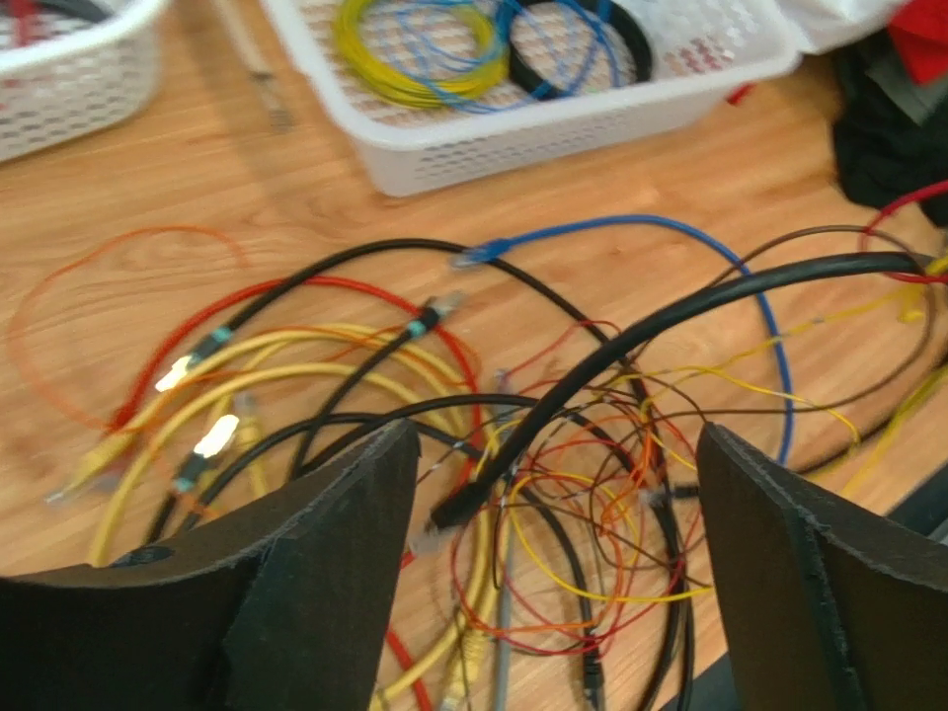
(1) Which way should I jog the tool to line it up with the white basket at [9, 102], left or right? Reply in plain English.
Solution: For alignment with the white basket at [9, 102], the direction of travel is left.
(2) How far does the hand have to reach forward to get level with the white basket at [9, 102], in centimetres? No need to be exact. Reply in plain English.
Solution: The approach-axis offset between the TCP and the white basket at [9, 102] is 23 centimetres.
